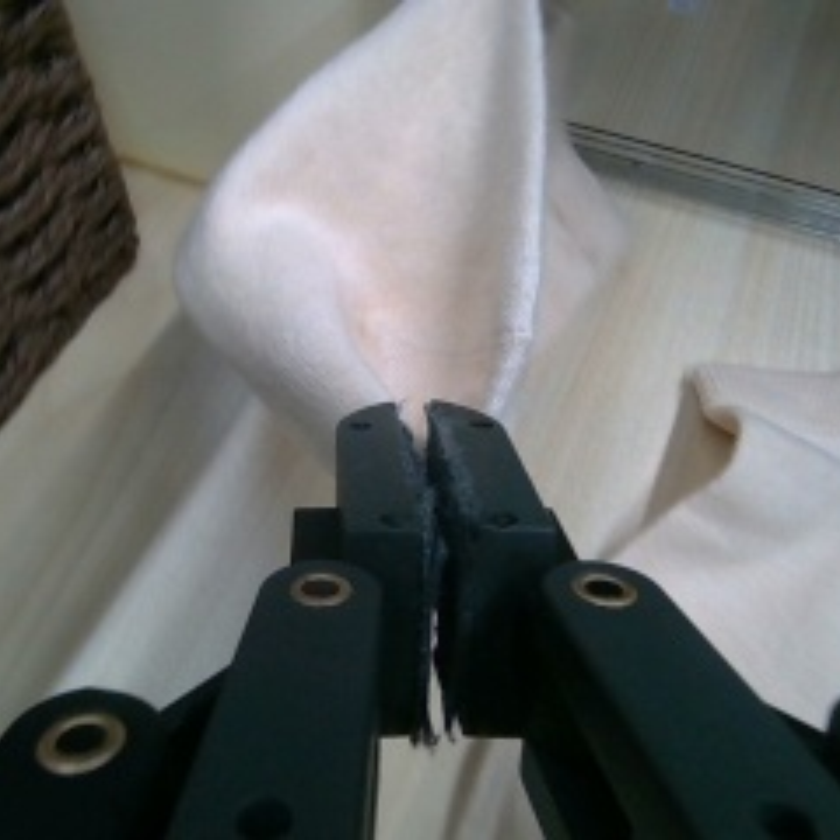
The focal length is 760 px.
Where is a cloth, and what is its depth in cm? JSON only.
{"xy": [404, 236], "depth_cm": 12.1}
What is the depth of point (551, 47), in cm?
24.9
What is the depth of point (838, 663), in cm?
15.8
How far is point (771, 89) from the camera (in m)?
0.240
